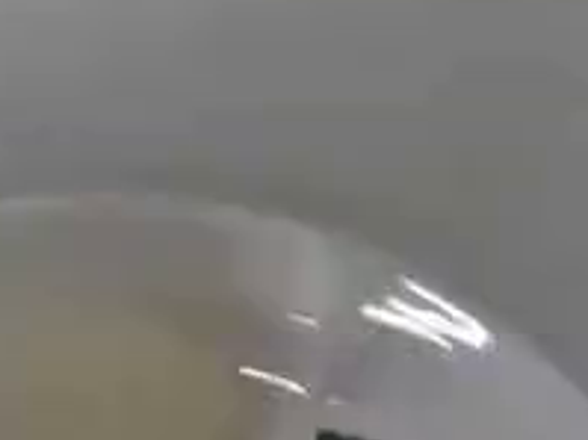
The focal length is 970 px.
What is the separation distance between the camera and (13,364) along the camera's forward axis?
21.4cm

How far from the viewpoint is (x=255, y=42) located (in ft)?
0.79

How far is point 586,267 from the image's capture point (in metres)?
0.26

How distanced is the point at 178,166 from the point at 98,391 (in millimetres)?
57

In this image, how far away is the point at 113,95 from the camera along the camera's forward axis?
0.23 metres

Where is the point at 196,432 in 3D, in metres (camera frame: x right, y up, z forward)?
(-0.024, -0.050, 0.228)

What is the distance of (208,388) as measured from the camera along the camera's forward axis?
226 mm

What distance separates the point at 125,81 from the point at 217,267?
0.171ft

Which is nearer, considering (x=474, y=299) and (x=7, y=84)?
(x=7, y=84)

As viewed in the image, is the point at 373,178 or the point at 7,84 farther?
the point at 373,178

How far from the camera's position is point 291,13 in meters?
0.24

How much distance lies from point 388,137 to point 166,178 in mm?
55

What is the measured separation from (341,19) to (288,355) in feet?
0.27

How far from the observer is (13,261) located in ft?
0.68

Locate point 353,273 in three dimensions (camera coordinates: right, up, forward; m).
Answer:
(0.012, -0.012, 0.222)

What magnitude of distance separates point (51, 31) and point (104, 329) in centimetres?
7.3

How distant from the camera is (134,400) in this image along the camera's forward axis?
223mm

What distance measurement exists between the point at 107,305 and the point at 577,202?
0.12m

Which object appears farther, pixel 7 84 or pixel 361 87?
pixel 361 87

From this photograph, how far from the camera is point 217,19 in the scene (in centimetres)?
23.7

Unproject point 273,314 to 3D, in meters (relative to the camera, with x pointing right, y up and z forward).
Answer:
(-0.006, -0.021, 0.223)
